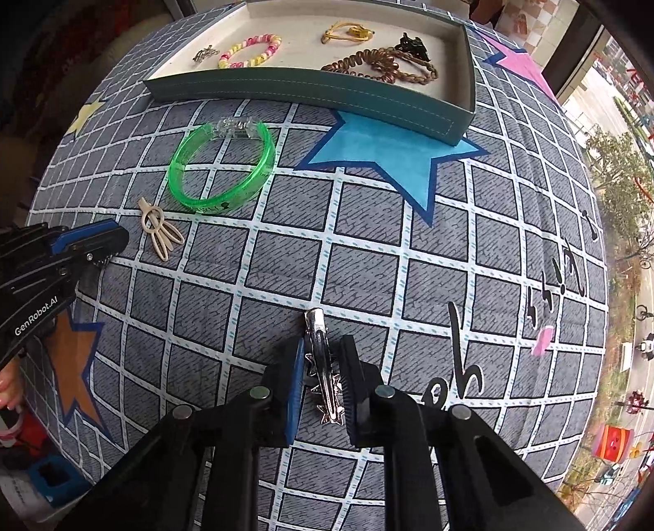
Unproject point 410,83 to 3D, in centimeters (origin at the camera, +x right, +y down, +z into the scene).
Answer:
(7.1, -15.3, 16.4)

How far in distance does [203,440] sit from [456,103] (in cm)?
25.3

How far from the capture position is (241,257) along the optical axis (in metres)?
0.140

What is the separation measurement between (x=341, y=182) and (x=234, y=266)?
3.16 inches

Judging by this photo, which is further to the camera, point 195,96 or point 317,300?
point 195,96

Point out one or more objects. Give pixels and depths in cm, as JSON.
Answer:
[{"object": "silver hair clip", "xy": [322, 362], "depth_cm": 12.0}]

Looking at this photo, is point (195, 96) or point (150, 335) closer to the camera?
point (150, 335)

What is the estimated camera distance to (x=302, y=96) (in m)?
0.157

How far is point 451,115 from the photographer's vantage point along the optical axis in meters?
0.126

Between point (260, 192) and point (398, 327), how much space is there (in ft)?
0.368

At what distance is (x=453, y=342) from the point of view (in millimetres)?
124

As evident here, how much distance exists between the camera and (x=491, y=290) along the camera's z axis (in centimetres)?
12.9

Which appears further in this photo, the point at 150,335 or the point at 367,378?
the point at 150,335

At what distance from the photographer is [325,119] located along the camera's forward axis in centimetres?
16.0

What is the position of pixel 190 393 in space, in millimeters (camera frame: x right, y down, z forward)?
(-82, 76, 123)

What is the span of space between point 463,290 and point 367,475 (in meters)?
0.122

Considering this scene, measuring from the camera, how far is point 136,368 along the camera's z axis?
0.127 metres

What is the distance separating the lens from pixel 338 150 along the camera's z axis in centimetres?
15.3
